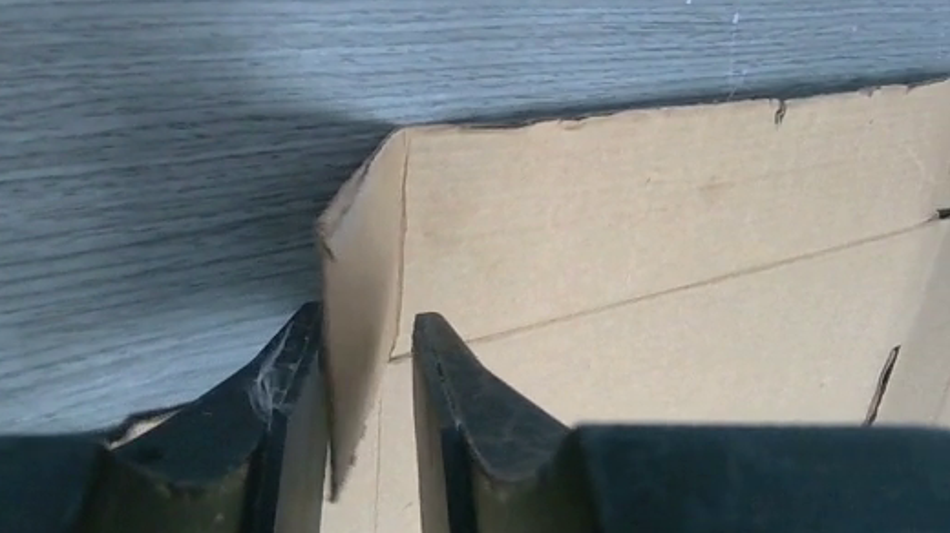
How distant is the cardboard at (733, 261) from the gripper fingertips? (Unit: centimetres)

15.0

